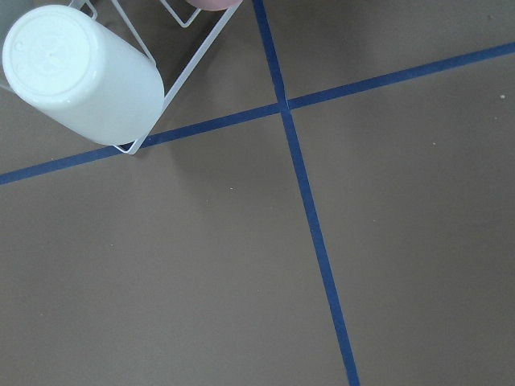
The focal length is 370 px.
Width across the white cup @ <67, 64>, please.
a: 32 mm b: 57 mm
b: 57 mm
